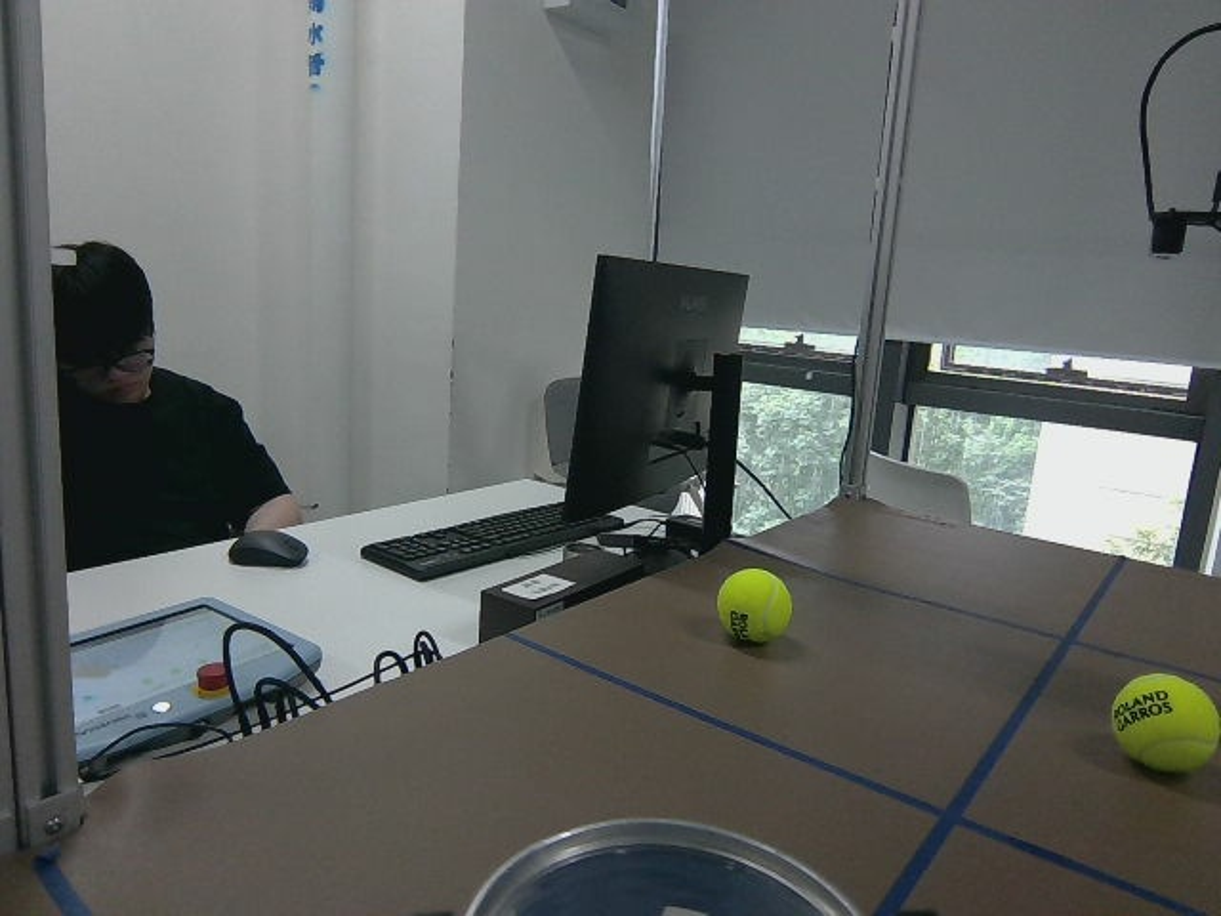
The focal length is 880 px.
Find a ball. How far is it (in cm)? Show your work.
Pixel: (1164, 720)
Edges: (1166, 674), (1166, 771)
Apparent span = 771 - 674 = 97 px
Real span: about 6.8 cm
Distance = focal length * real span / apparent span = 880 * 6.8 / 97 = 61.7 cm
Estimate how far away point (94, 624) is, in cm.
98.9
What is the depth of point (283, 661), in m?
0.876
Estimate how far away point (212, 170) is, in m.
2.379
